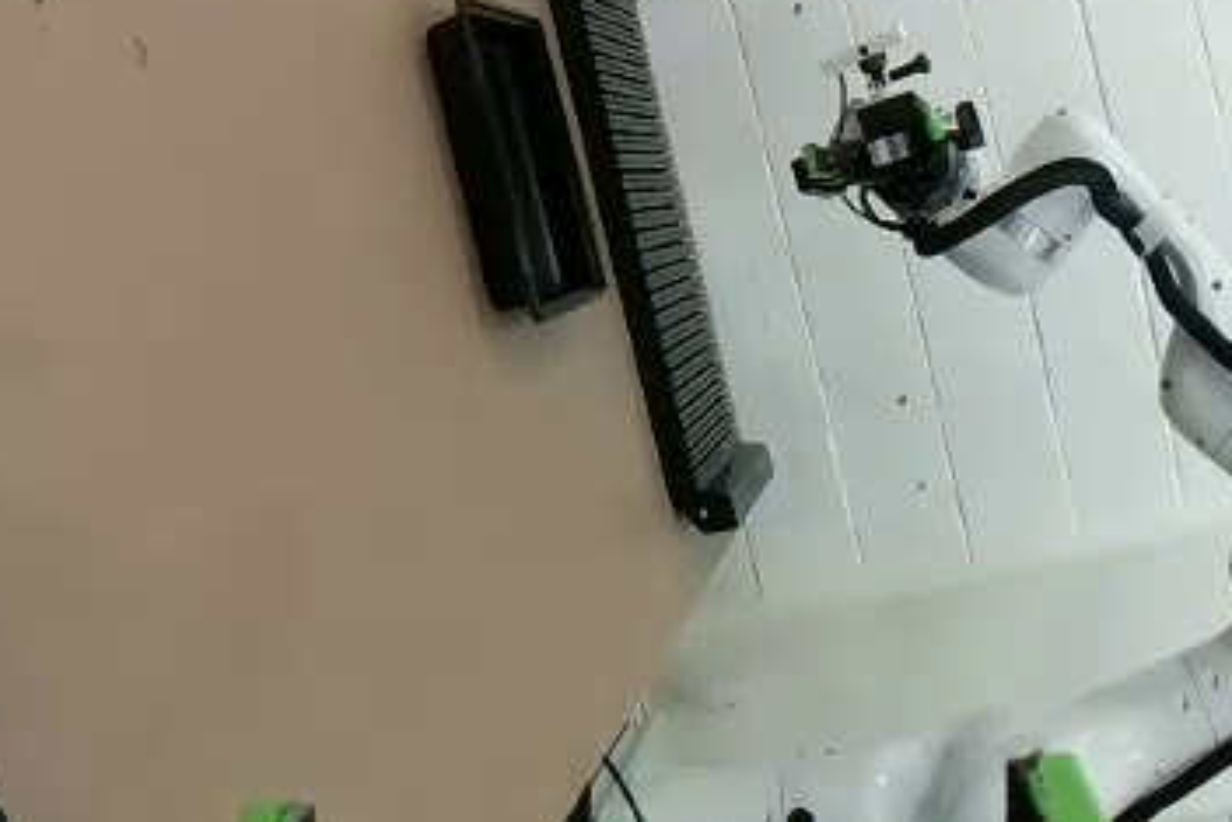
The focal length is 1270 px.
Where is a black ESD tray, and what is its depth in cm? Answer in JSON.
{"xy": [470, 36], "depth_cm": 65.5}
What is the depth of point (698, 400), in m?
1.011
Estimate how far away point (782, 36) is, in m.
2.080
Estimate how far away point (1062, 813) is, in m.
0.131
